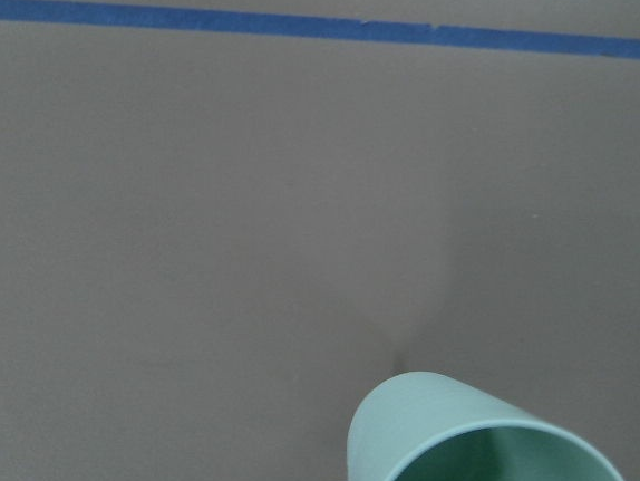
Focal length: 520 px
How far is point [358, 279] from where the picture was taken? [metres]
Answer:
0.235 m
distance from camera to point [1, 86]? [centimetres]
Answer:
22.1 cm
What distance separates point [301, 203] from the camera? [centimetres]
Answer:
23.3 cm
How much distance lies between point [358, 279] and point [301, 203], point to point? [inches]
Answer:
1.7 in
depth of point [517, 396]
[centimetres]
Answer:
24.2 cm
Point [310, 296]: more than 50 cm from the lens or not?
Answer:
no
